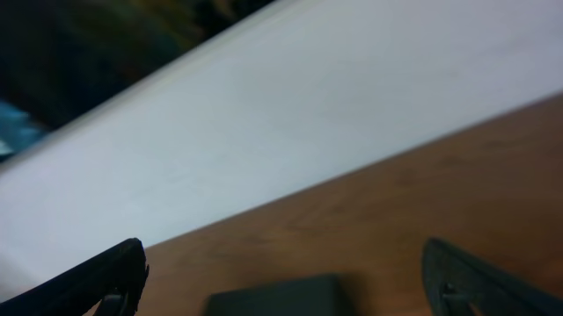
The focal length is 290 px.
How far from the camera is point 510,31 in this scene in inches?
19.61

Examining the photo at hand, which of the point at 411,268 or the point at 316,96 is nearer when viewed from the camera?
the point at 411,268

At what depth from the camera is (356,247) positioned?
471 millimetres

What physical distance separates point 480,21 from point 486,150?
0.746 feet

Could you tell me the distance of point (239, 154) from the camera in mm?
665

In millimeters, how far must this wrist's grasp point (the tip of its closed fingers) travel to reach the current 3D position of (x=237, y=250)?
548

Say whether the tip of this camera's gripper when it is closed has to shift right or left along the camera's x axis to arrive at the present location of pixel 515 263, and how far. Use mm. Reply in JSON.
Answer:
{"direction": "right", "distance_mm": 287}

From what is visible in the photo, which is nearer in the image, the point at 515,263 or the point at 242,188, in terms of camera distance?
the point at 515,263

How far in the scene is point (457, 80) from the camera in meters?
0.55

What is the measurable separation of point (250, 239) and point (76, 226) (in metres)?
0.58

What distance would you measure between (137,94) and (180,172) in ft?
0.68

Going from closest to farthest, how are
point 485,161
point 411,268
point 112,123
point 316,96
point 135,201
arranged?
1. point 411,268
2. point 485,161
3. point 316,96
4. point 112,123
5. point 135,201

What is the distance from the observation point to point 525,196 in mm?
402

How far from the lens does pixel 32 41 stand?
654 millimetres

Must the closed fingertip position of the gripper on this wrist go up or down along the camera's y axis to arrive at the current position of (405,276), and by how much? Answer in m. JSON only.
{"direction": "down", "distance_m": 0.131}

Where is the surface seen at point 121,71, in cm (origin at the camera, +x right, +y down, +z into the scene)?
(-37.0, -20.1, 66.8)

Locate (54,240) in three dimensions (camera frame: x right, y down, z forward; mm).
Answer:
(-693, 258, 871)

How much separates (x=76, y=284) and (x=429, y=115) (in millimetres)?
637

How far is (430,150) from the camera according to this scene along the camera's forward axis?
1.875 ft

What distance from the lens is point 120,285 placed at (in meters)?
0.08

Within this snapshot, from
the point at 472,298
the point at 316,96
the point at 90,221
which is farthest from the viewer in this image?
the point at 90,221

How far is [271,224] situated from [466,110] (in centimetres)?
46.6

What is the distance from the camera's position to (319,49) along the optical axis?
0.54 metres

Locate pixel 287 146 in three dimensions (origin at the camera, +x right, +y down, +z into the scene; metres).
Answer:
(0.019, -0.023, 0.643)

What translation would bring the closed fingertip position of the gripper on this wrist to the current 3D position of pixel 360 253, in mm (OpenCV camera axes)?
(131, 121, 364)

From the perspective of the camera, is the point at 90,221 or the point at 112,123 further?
the point at 90,221

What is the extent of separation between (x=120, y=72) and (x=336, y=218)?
0.59 m
